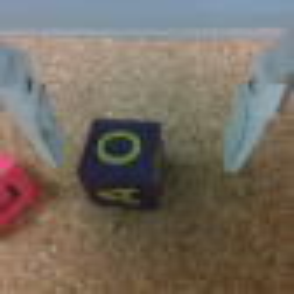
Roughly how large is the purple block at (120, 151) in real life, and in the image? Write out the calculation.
Physical size ≈ 4.2 cm
Edges: (120, 120), (120, 204)
Size in the image = 204 - 120 = 84 px
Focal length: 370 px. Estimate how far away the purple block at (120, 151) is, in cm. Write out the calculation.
Distance = focal length · physical size / size in the image = 370 · 4.2 / 84 = 18.5 cm
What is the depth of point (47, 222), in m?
0.194
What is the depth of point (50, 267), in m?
0.181
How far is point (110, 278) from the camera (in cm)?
17.5
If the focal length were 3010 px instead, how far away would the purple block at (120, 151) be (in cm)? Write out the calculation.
Distance = focal length · physical size / size in the image = 3010 · 4.2 / 84 = 150.5 cm
